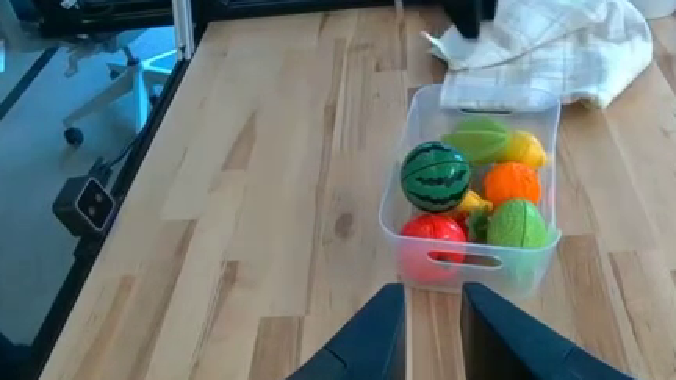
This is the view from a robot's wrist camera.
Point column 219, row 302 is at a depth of 459 mm.
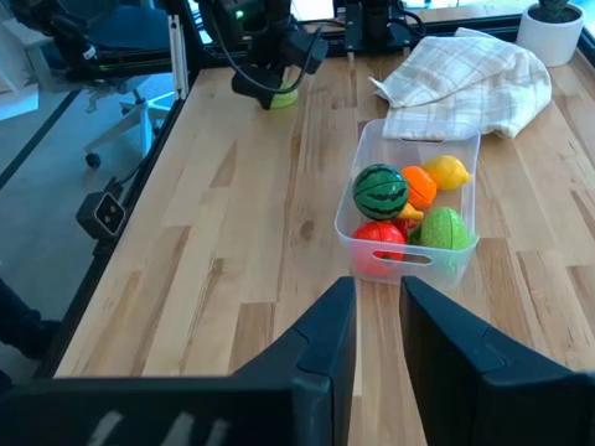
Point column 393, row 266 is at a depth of 404 mm.
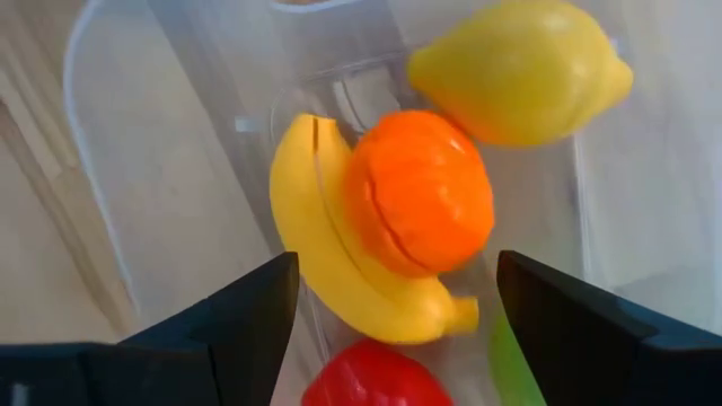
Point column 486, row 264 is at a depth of 155 mm.
